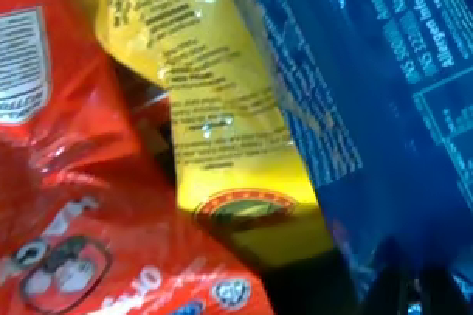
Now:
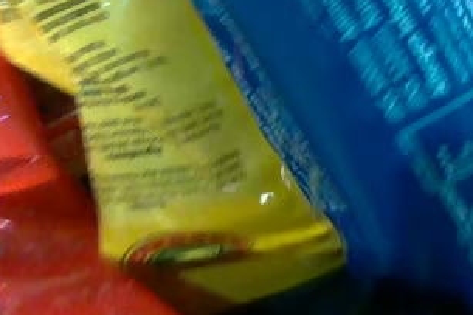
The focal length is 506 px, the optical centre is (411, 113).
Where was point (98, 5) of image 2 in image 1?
[193, 13]
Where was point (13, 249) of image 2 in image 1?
[110, 202]
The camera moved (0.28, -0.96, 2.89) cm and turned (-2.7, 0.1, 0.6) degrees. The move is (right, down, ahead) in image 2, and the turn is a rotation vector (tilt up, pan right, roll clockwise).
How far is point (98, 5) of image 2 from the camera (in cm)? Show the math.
Match in image 1: (193, 13)
Lens distortion: small
With the camera's turn undone = (193, 13) rotated by (2.7, -0.1, -0.6) degrees = (188, -10)
Disparity in x = 188 - 98 = 90 px
Pixels from centre = 188 - 411 = -223 px
Depth = (focal length * move right - pixels from centre * move ahead) / disparity = (506 * 0.28 - (-223) * 2.89) / 90 = (141.68 - (-644.47)) / 90 = 786.15 / 90 = 8.7 cm
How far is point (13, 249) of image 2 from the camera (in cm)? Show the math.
Match in image 1: (110, 202)
Lens distortion: too large to triangulate
Depth: about 9.9 cm
